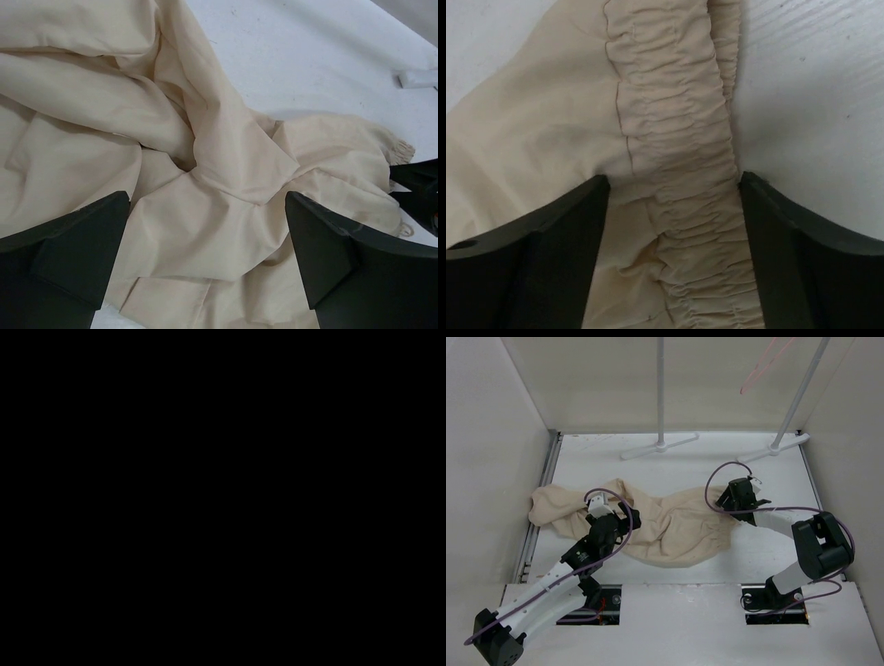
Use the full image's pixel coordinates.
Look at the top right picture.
Could you estimate how far the gathered elastic waistband located at [676, 95] is from the fingertips of the gripper? Report lengths in centimeters. Roughly is fine.
4 centimeters
